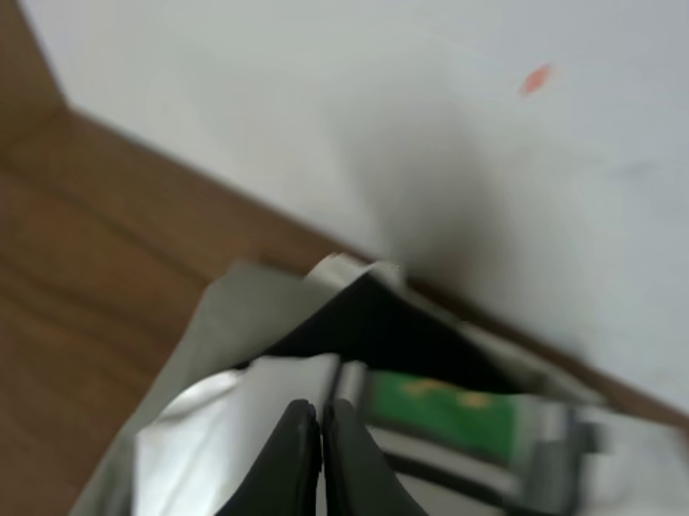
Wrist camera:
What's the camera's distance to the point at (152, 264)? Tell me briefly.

About 32.4 cm.

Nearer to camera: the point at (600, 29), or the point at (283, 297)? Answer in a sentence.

The point at (600, 29) is in front.

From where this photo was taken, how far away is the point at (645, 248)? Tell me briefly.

Depth: 23.3 cm.

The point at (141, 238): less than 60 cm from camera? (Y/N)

Y

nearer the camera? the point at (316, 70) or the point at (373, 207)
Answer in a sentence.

It looks like the point at (316, 70) is nearer.

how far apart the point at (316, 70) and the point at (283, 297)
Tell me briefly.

roughly 12.9 cm

